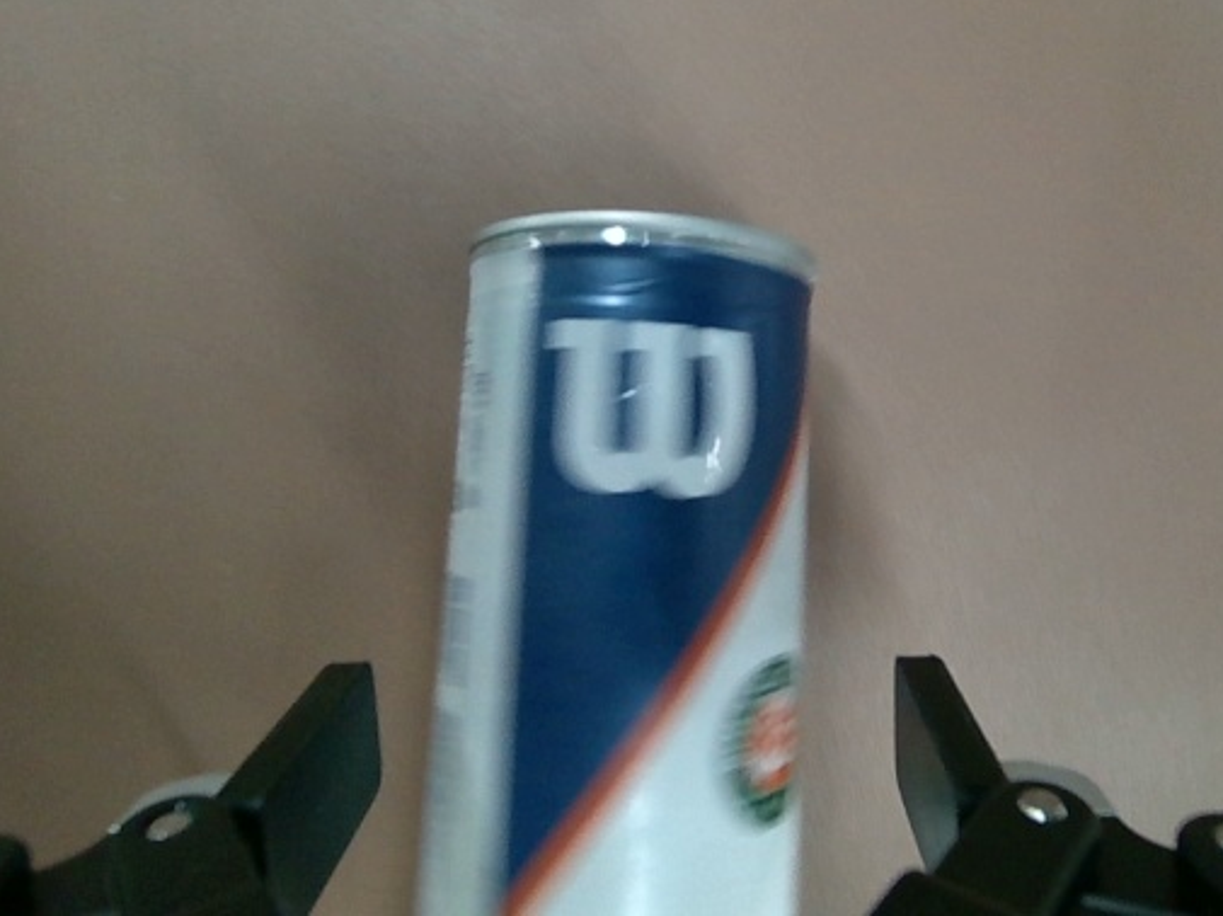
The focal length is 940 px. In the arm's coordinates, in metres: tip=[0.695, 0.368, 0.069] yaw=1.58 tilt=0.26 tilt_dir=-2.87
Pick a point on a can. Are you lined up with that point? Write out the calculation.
Can: at (626, 590)
Going straight down, the gripper lands at: (636, 679)
Error right in the image ≈ 0.000 m
Error up in the image ≈ 0.017 m
Image right, in the arm's axes = (cos(yaw), sin(yaw)) = (cos(1.58), sin(1.58)) = (-0.009, 1.000)
Image up, in the arm's axes = (-sin(yaw), cos(yaw)) = (-1.000, -0.009)
Move = error right × image right + error up × image up = 0.000 × (-0.009, 1.000) + 0.017 × (-1.000, -0.009) = (-0.017, 0.000) m
New position = tip + move = (0.695, 0.368) + (-0.017, 0.000) = (0.678, 0.368) m
Distance to move = √((-0.017)² + 0.000²) = 0.017 m
Lined up (within 0.02 m)? 0.017 < 0.02, so yes
